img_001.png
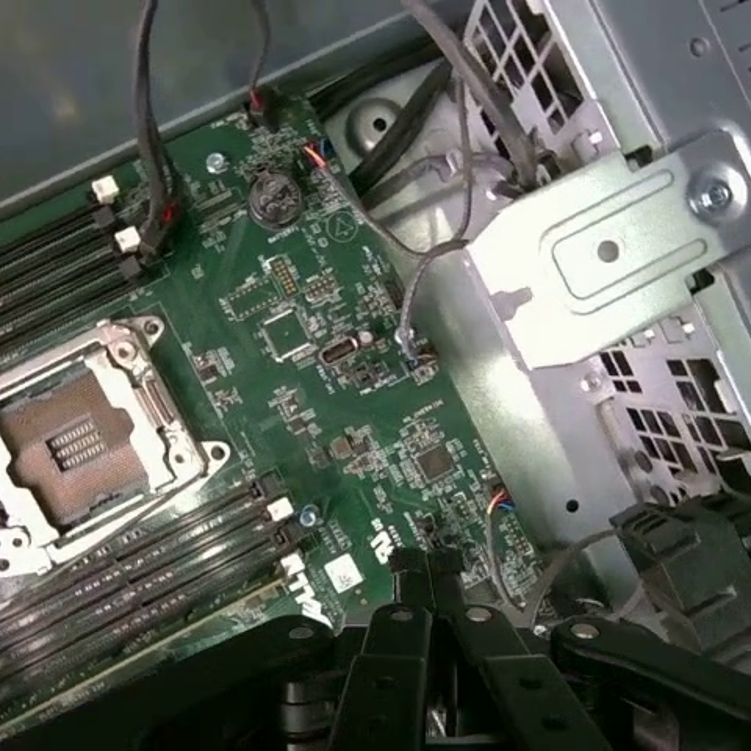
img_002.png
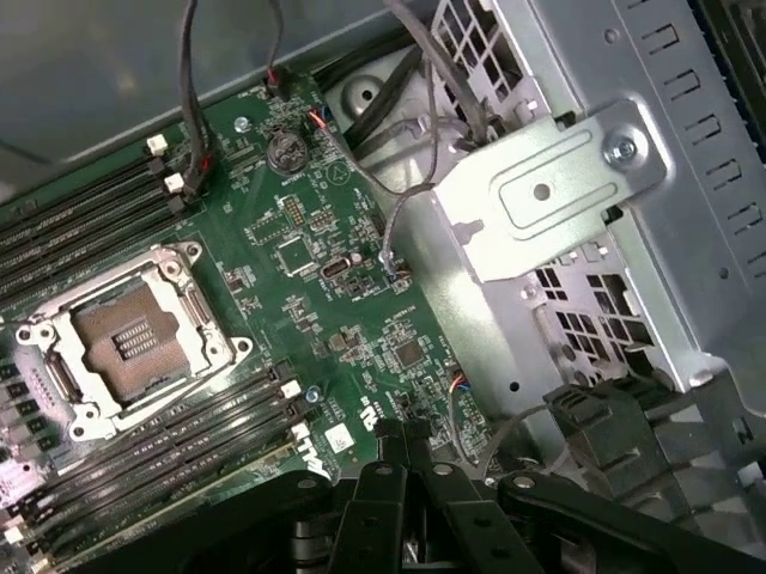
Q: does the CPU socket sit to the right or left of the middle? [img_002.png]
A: left
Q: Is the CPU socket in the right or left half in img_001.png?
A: left
